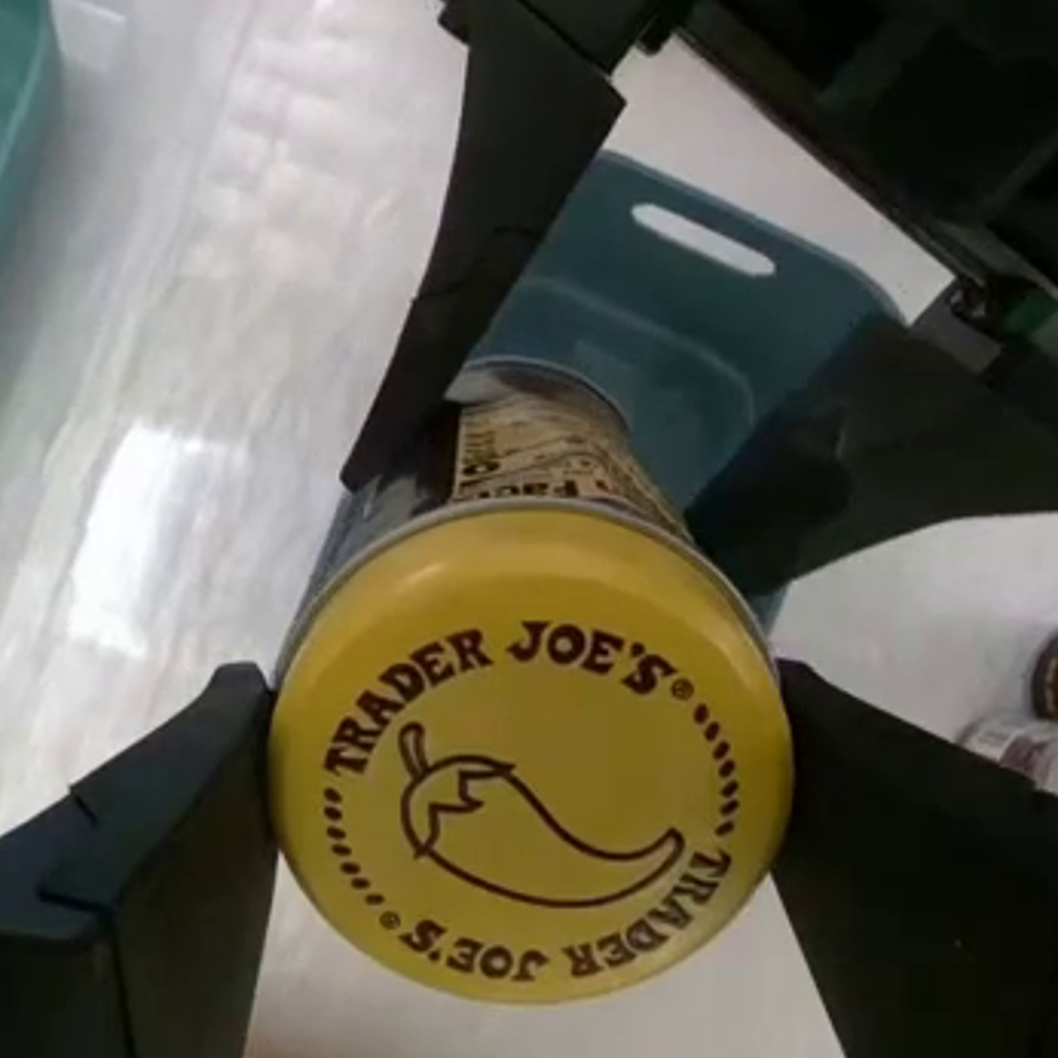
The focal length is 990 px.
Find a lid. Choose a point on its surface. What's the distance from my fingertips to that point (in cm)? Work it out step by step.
Where the fingertips would meet: at (513, 717), depth ≈ 11.0 cm
Lid: at (530, 747), depth ≈ 8.7 cm
Ahead = object depth - fingertip depth = 8.7 - 11.0 = -2.3 cm
Right of the fingertips ≈ -0.1 cm
Down from the fingertips ≈ -0.1 cm
Total distance = √(ahead² + right² + down²) = √((-2.3)² + (-0.1)² + (-0.1)²) = 2.3 cm
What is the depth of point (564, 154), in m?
0.126
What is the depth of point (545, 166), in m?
0.128
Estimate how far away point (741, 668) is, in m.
0.085
